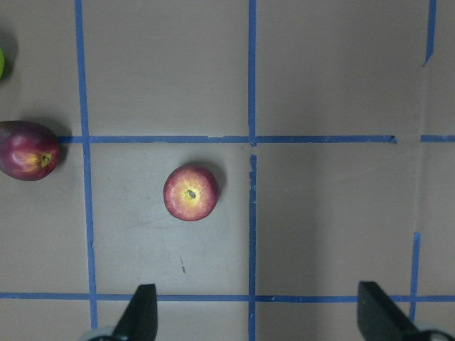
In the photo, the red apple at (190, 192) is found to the left of the gripper.
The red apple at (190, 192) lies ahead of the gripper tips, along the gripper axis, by 0.22 m.
